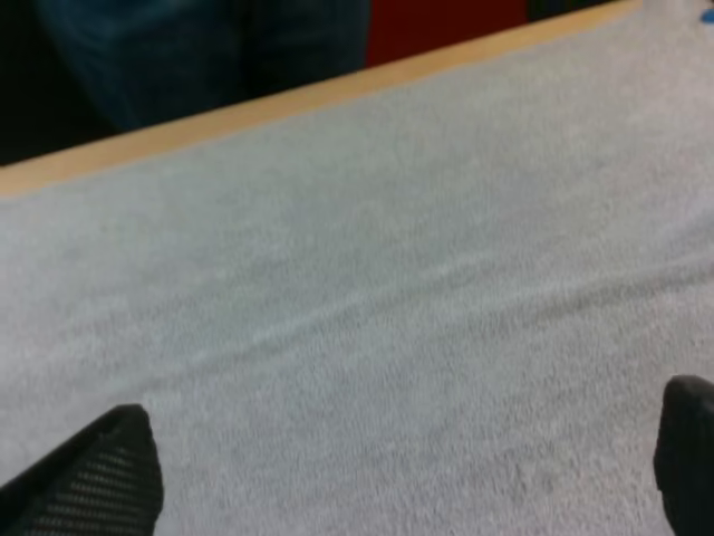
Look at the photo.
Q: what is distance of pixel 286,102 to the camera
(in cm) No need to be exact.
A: About 68 cm from the camera.
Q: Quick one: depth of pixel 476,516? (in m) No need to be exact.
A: I'd estimate 0.41 m.
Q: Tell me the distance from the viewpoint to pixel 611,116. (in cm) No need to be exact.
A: About 66 cm.
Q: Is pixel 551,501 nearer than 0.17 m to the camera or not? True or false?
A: False.
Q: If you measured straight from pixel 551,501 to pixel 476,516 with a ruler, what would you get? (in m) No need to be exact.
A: Somewhere around 0.05 m.
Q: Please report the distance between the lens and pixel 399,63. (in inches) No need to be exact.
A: About 28 in.
